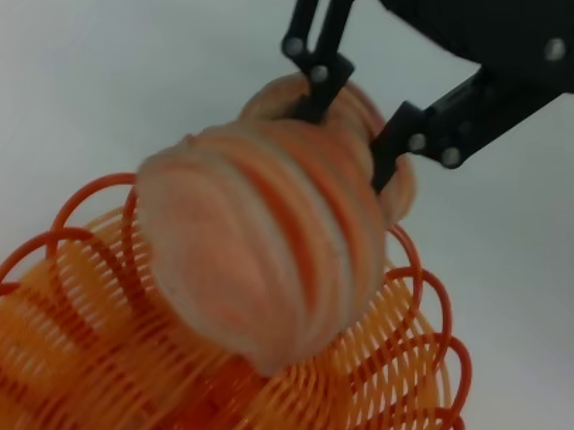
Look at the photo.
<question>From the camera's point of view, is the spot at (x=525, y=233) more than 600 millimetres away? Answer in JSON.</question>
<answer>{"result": false}</answer>
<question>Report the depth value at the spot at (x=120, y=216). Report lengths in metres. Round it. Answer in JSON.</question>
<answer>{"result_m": 0.28}</answer>
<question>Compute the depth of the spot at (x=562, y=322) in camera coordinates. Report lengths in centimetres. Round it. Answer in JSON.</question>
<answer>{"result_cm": 38}</answer>
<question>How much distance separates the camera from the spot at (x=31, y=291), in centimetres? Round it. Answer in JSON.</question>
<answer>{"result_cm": 24}</answer>
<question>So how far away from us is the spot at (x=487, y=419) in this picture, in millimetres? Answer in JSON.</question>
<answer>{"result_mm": 319}</answer>
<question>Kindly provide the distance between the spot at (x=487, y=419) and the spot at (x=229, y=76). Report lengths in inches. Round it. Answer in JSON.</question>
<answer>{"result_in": 8}</answer>
